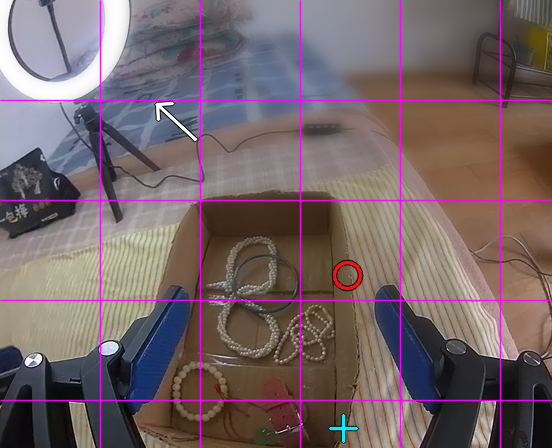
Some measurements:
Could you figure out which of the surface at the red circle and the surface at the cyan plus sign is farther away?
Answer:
The surface at the red circle, I'd say.
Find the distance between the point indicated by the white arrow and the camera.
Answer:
About 81.4 centimeters from the camera.
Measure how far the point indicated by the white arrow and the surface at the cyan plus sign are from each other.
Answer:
roughly 93.9 centimeters
